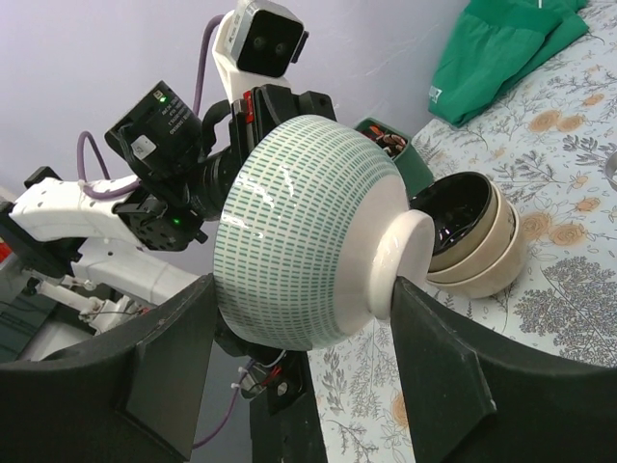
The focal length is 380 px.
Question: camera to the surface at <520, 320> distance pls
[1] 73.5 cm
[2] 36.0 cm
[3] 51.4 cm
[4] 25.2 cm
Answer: [2] 36.0 cm

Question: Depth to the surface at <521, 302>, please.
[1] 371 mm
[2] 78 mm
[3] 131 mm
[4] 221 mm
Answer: [1] 371 mm

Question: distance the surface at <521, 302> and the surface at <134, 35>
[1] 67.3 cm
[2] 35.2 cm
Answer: [1] 67.3 cm

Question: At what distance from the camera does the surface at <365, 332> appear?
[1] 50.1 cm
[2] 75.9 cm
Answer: [1] 50.1 cm

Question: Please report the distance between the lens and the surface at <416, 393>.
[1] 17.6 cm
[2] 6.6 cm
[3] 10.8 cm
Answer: [3] 10.8 cm

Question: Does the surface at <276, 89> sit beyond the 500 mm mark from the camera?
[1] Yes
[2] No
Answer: [2] No

